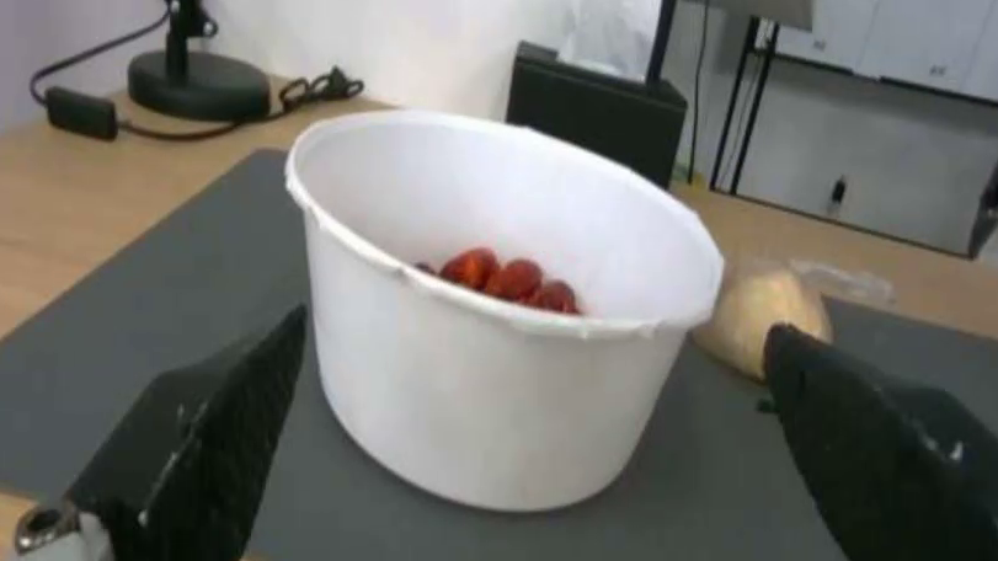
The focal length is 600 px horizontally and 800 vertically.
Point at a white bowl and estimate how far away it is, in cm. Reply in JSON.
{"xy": [510, 407], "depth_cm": 25.3}
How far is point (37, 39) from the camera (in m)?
0.787
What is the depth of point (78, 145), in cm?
51.5
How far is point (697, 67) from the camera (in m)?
2.745
